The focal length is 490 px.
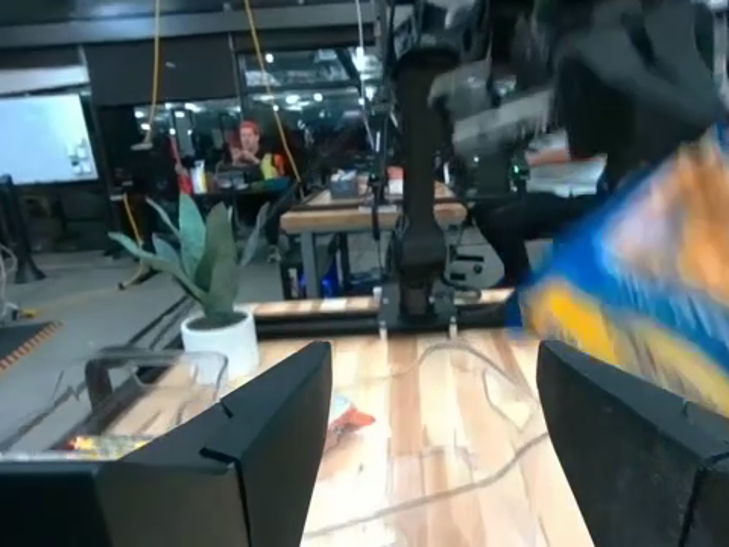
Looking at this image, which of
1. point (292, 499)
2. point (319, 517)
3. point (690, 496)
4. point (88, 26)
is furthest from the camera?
point (88, 26)

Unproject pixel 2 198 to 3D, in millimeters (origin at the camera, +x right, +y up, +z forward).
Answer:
(-2875, 597, 4016)

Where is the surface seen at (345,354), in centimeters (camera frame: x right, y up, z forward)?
(-2.7, -11.9, 72.0)

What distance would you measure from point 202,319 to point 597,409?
653 millimetres

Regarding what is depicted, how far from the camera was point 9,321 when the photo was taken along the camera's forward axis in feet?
11.438

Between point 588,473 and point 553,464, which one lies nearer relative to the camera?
point 588,473

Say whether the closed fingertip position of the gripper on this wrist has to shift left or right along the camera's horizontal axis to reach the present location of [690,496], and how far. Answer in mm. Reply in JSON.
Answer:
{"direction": "right", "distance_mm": 25}

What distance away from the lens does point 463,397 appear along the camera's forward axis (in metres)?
0.577

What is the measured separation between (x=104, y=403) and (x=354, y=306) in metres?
0.412

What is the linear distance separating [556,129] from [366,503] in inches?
13.34

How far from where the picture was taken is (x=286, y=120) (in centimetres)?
417.8

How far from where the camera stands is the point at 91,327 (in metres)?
3.230

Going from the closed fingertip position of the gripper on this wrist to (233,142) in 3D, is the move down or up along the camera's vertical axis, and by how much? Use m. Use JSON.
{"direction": "up", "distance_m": 1.086}

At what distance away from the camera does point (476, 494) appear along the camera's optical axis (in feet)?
1.371

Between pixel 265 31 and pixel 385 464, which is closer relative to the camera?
pixel 385 464

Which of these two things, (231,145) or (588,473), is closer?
(588,473)

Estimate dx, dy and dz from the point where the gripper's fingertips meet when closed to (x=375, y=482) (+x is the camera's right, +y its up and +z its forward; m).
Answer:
(-0.005, -0.171, 0.339)

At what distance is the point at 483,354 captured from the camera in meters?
0.681

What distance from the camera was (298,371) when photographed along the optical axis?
89 millimetres

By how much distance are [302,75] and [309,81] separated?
69 millimetres

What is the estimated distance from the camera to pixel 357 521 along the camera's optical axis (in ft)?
1.318

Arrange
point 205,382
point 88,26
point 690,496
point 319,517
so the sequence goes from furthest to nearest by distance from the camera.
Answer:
1. point 88,26
2. point 205,382
3. point 319,517
4. point 690,496

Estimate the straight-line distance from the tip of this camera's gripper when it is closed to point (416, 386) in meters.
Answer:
0.520

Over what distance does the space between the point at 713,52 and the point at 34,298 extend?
4.693 m

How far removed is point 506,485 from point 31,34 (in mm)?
4982

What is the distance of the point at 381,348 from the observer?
73.4 cm

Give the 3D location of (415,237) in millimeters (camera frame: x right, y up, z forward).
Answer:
(74, 51, 709)
